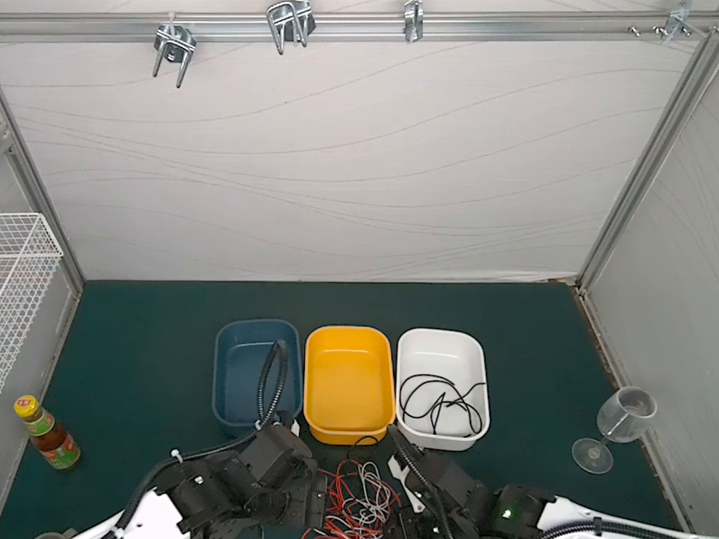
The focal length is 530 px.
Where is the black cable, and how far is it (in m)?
(461, 402), 1.033 m
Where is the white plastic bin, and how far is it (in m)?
(442, 403), 1.009 m
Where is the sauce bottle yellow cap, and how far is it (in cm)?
(60, 450), 88.5 cm
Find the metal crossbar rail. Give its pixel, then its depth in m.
(157, 28), 0.787 m
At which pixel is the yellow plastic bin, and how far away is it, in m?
(348, 385), 1.034 m
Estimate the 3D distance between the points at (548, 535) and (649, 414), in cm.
39.1
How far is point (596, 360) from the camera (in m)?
1.109
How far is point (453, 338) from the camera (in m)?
1.091
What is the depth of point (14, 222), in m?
0.774
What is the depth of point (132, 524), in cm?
49.7
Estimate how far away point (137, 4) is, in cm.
81.2
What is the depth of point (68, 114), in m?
0.948
